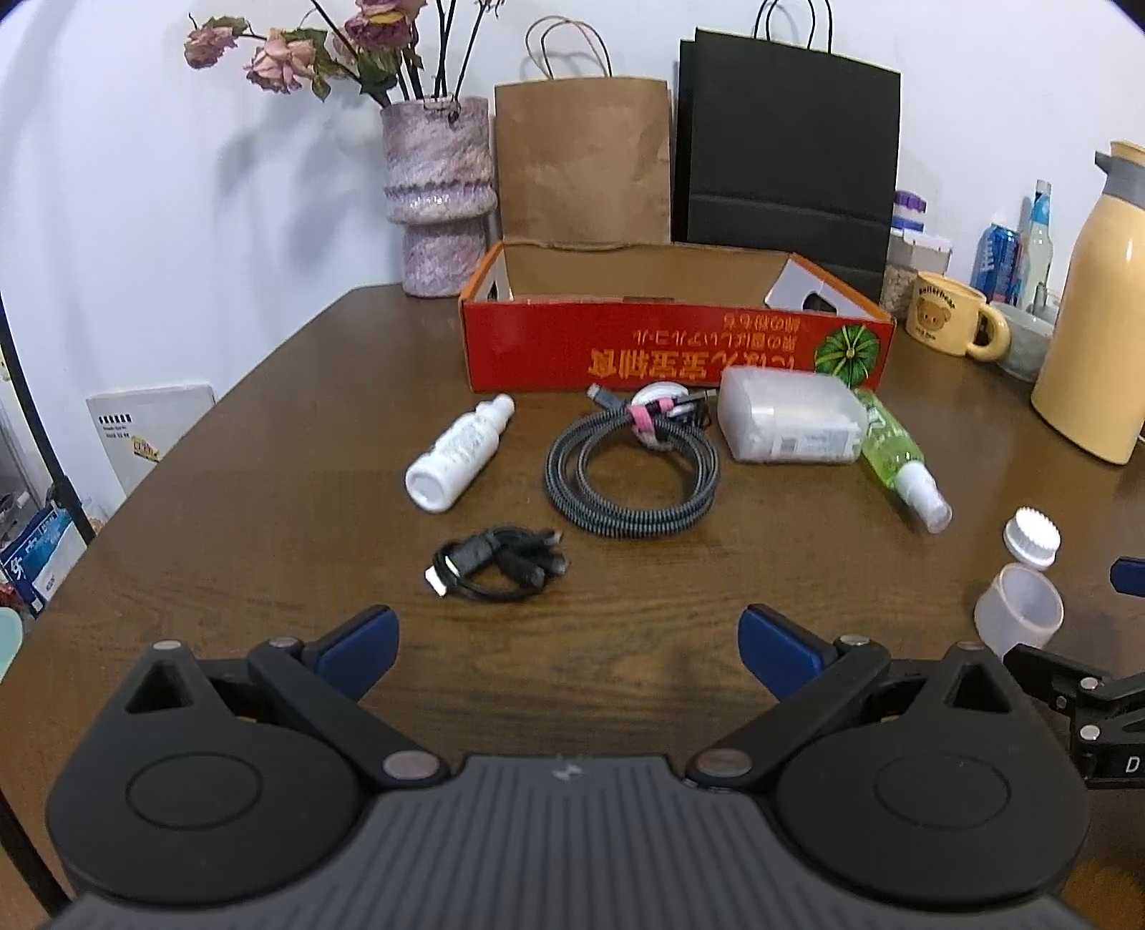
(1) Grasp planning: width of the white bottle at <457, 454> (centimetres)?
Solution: About 2.9 centimetres.
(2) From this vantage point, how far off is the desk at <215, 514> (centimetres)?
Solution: About 27.3 centimetres.
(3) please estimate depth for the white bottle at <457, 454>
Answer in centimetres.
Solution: About 27.5 centimetres.
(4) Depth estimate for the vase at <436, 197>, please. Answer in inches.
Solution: About 20.3 inches.
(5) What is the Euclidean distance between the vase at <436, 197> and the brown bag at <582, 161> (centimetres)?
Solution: About 17.3 centimetres.
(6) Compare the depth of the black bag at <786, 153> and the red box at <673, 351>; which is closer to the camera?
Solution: The red box.
